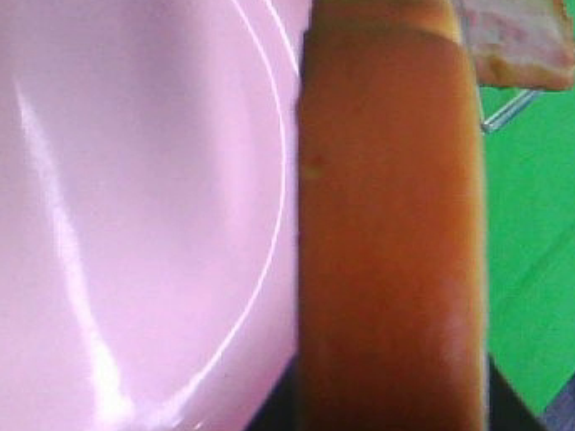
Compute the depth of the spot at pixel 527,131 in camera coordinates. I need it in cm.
44.4cm
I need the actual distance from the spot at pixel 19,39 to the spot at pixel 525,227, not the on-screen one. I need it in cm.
30.6cm
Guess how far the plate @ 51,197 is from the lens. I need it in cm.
25.2cm
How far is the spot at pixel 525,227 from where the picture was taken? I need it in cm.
45.7cm
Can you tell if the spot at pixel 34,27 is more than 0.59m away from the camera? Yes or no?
No
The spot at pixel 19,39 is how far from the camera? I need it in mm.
238mm
